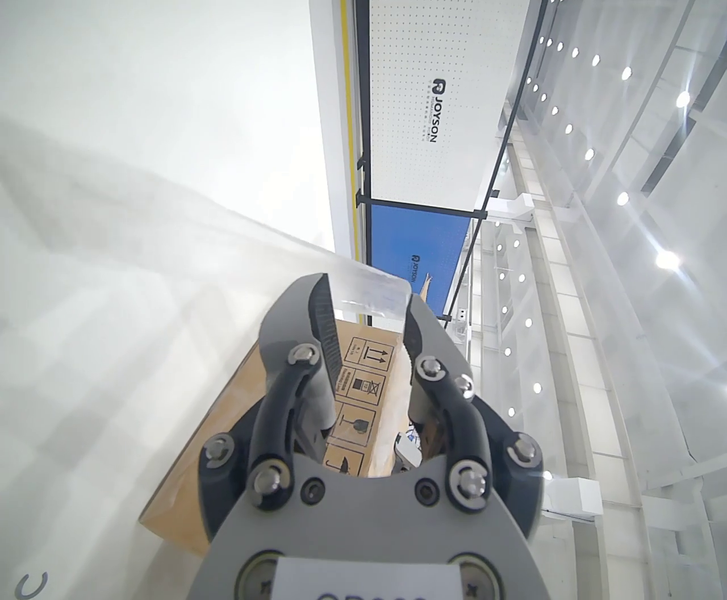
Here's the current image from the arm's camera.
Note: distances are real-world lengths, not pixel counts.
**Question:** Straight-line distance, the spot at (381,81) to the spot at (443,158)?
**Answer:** approx. 0.70 meters

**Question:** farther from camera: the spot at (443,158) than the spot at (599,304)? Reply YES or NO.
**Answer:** NO

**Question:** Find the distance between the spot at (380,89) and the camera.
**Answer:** approx. 1.87 meters

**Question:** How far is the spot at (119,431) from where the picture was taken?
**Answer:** approx. 0.17 meters

